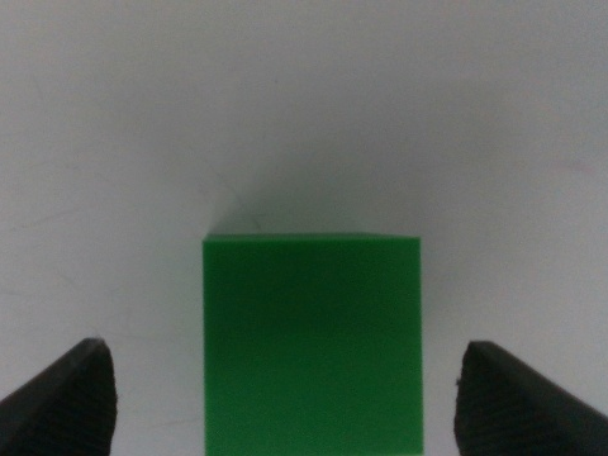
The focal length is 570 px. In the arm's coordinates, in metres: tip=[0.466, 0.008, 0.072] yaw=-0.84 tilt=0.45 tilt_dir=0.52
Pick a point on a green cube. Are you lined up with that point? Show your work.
Green cube: pixel (312, 342)
Spot straight below the gripper: (278, 380)
Gap right in the picture ~ 0.007 m
Gap up in the picture ~ 0.008 m
Picture right, in the arm's axes = (cos(yaw), sin(yaw)) = (cos(-0.84), sin(-0.84)) = (0.667, -0.745)
Picture up, in the arm's axes = (-sin(yaw), cos(yaw)) = (0.745, 0.667)
Move = gap right * picture right + gap up * picture up = 0.007 * (0.667, -0.745) + 0.008 * (0.745, 0.667) = (0.011, 0.000) m
Target = tip + move = (0.466, 0.008) + (0.011, 0.000) = (0.477, 0.008) m
Distance to move = sqrt(0.011**2 + 0.000**2) = 0.011 m
Lined up (within 0.02 m)? 0.011 < 0.02, so yes
